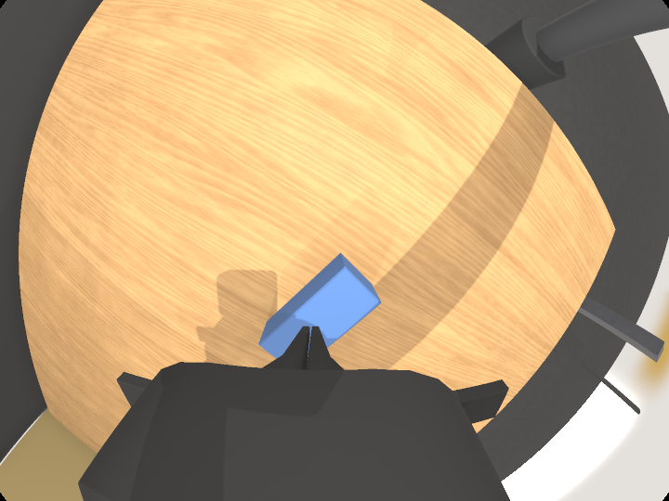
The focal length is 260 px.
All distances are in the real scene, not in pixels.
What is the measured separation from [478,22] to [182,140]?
173.1cm

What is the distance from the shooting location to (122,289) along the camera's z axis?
0.733ft

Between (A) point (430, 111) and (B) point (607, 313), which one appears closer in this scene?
(A) point (430, 111)

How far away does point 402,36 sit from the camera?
0.586ft

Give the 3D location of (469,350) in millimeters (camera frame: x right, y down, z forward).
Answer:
(164, 121, 266)

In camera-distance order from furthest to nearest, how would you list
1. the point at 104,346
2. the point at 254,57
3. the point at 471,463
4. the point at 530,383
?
the point at 530,383 → the point at 104,346 → the point at 254,57 → the point at 471,463

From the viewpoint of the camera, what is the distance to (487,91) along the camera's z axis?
0.194 m

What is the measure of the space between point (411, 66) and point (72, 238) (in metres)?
0.433

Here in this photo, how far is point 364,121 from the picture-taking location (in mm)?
200

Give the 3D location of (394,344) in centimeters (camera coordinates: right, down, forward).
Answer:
(6.3, 10.0, 25.5)

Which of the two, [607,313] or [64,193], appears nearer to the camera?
[64,193]

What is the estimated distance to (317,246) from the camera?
0.224 m

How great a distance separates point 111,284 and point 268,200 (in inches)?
8.83

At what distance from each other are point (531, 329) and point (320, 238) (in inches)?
12.27

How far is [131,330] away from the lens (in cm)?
23.7

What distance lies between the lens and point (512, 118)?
20.1 centimetres

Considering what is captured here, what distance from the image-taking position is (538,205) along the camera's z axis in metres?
0.226
